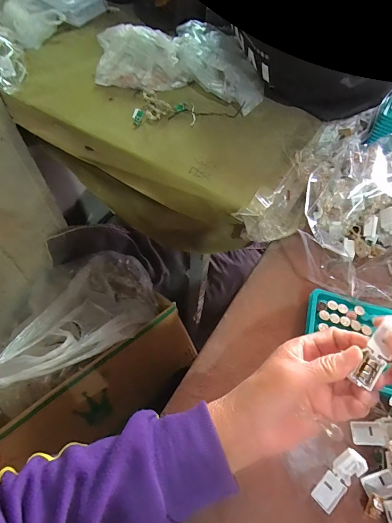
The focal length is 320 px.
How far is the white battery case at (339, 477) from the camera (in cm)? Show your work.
Edge pixels: (360, 454), (317, 504)
Real span ≈ 5.9 cm
Span in the image = √((360 − 317)² + (504 − 454)²) = 66 px
Distance = focal length × real span ÷ span in the image = 320 × 5.9 ÷ 66 = 28.6 cm
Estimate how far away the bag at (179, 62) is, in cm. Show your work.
Edge pixels: (98, 42), (258, 76)
Real span ≈ 26.7 cm
Span in the image = √((258 − 98)² + (76 − 42)²) = 164 px
Distance = focal length × real span ÷ span in the image = 320 × 26.7 ÷ 164 = 52.1 cm
